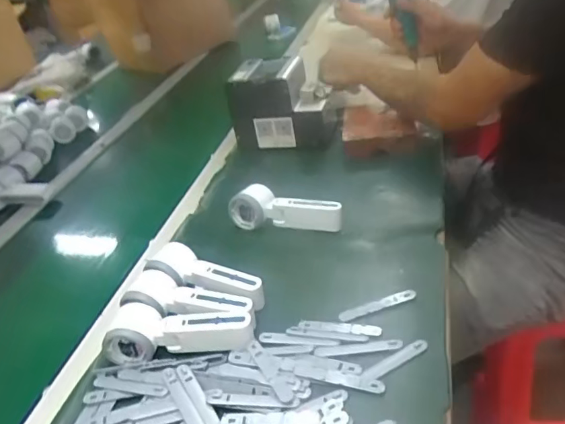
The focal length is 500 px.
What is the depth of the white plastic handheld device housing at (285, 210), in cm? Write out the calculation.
Edges: (227, 206), (341, 209)
True size ~ 17.0 cm
Size in pixels = sqrt((341 - 227)**2 + (209 - 206)**2) = 114 px
Depth = focal length * true size / size in pixels = 500 * 17.0 / 114 = 74.6 cm
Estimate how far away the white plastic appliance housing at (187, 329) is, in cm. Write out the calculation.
Edges: (105, 333), (253, 333)
True size ~ 17.0 cm
Size in pixels = 253 - 105 = 148 px
Depth = focal length * true size / size in pixels = 500 * 17.0 / 148 = 57.4 cm
